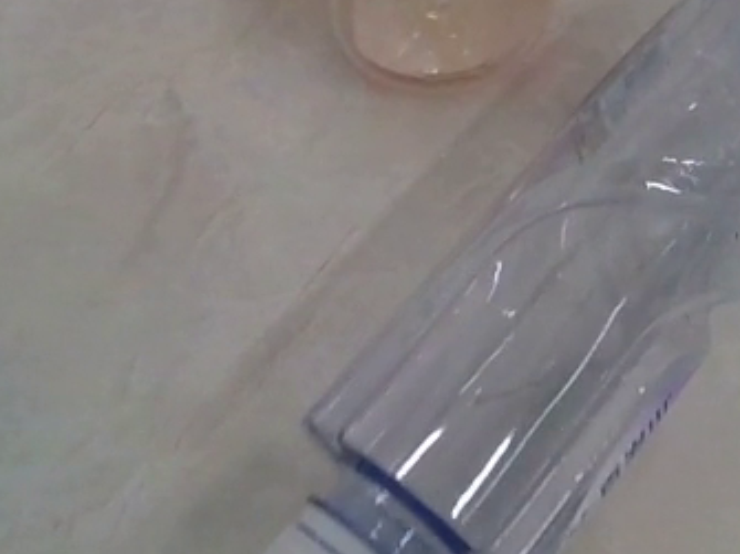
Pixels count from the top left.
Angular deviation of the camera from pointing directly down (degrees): 31
